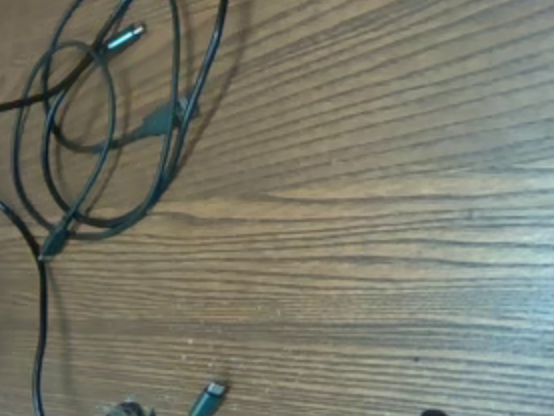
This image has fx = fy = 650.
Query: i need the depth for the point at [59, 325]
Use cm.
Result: 45.6
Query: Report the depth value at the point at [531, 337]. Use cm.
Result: 28.9
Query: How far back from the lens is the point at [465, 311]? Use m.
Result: 0.306
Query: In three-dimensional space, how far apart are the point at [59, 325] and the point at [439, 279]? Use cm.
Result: 27.4
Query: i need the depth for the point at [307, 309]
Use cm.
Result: 35.2
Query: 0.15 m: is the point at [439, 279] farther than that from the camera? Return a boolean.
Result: True
